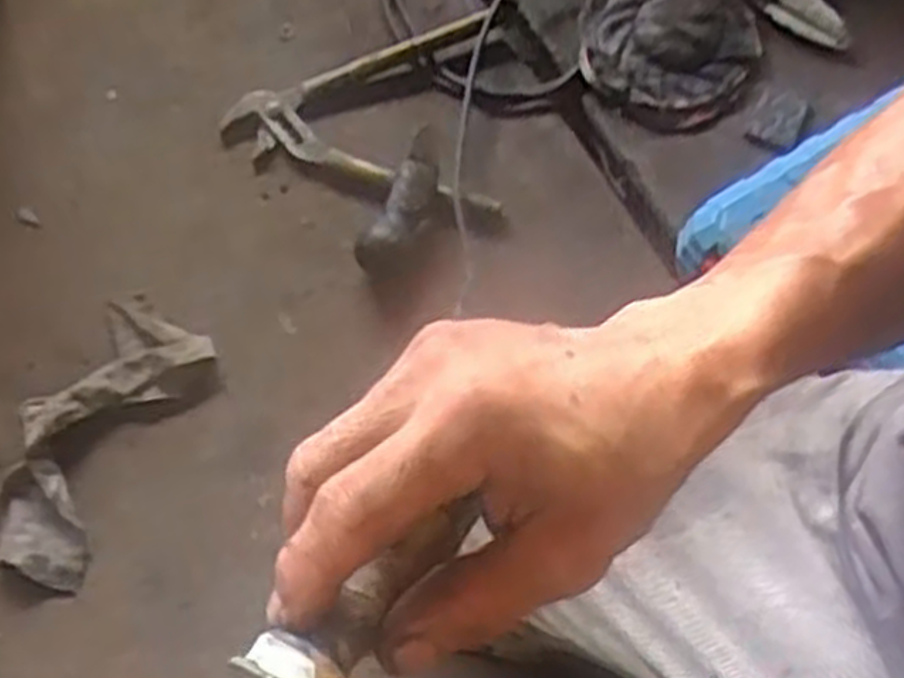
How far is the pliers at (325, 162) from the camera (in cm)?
90.5
